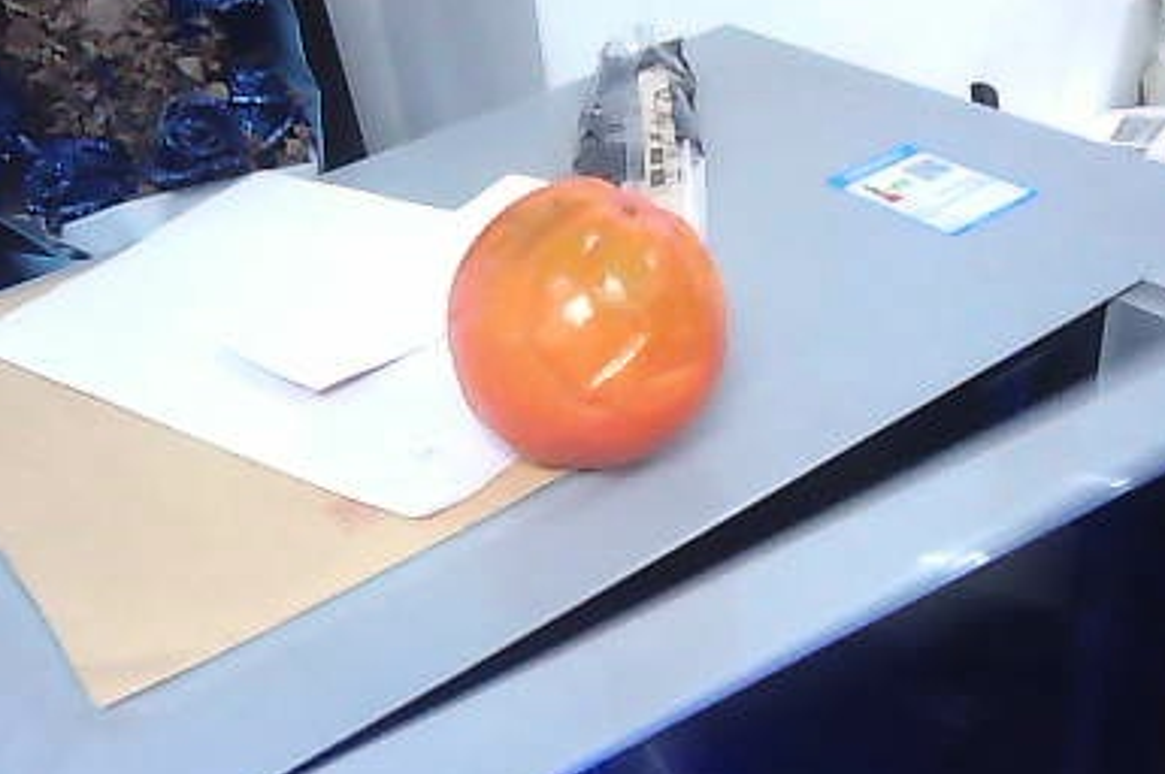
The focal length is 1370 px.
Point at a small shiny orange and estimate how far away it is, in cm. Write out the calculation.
Pixel: (588, 294)
Endpoints: (587, 179), (587, 467)
Apparent size = 467 − 179 = 288 px
Real size ≈ 7.8 cm
Distance from the camera = focal length × real size / apparent size = 1370 × 7.8 / 288 = 37.1 cm
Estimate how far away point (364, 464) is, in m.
0.395
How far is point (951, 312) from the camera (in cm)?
43.8
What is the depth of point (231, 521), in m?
0.381
